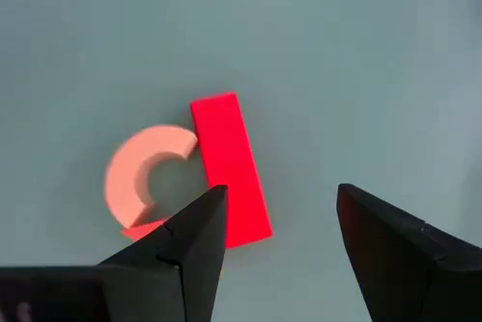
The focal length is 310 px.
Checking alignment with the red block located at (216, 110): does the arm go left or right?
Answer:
left
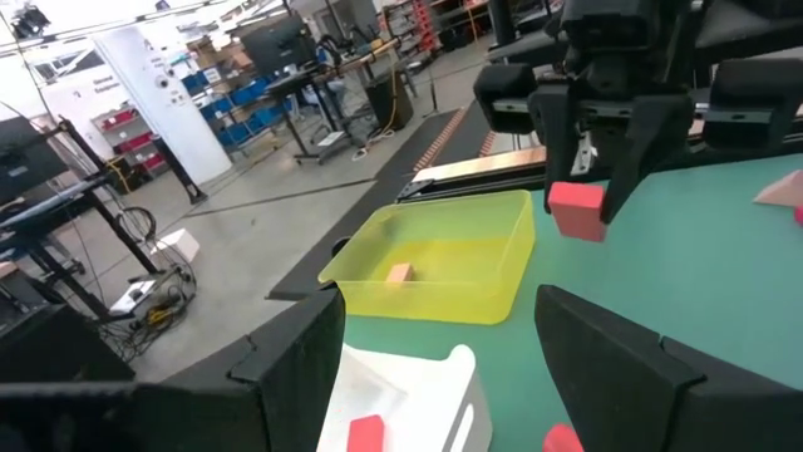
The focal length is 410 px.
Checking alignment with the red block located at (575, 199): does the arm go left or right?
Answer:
right
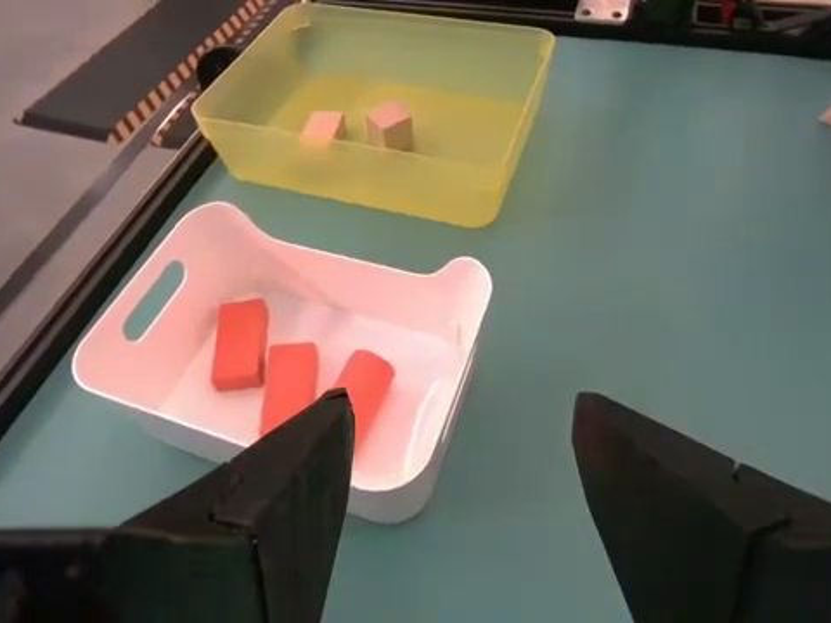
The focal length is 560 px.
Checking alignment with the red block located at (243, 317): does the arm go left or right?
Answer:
left
